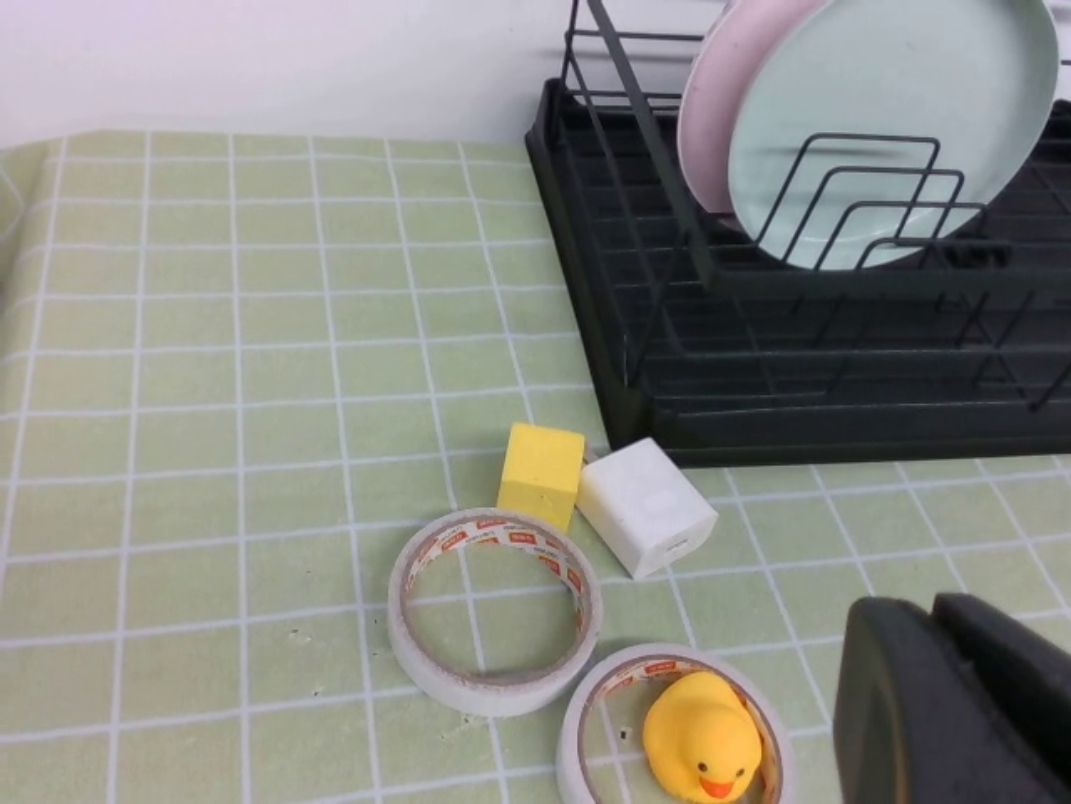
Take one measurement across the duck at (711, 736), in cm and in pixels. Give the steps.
True size ≈ 4.6 cm
Endpoints: (654, 774), (749, 711)
Apparent size = √((749 − 654)² + (774 − 711)²) = 114 px
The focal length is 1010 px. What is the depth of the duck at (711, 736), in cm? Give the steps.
Distance from the camera = focal length × true size ÷ apparent size = 1010 × 4.6 ÷ 114 = 40.8 cm
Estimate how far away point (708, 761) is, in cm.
38.8
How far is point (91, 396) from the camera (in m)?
0.506
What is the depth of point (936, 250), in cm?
66.8
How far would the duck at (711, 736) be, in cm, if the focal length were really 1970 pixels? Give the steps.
Distance from the camera = focal length × true size ÷ apparent size = 1970 × 4.6 ÷ 114 = 79.5 cm
